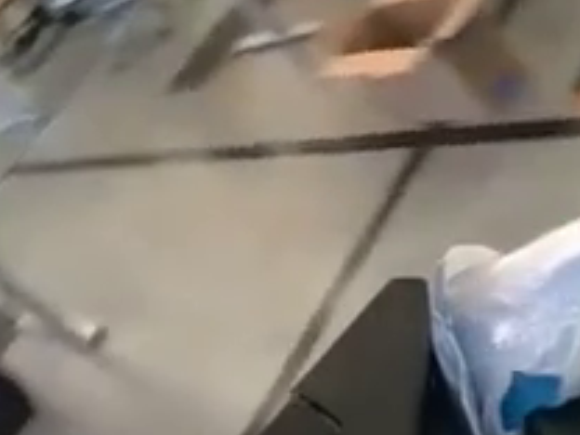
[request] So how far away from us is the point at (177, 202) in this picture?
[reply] ~348.1 cm
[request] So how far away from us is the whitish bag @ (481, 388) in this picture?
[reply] ~8.2 cm
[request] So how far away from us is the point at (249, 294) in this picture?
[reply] ~270.1 cm
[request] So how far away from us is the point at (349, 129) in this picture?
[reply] ~290.0 cm
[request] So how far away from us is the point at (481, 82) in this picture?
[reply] ~237.9 cm
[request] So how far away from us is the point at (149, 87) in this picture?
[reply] ~458.8 cm
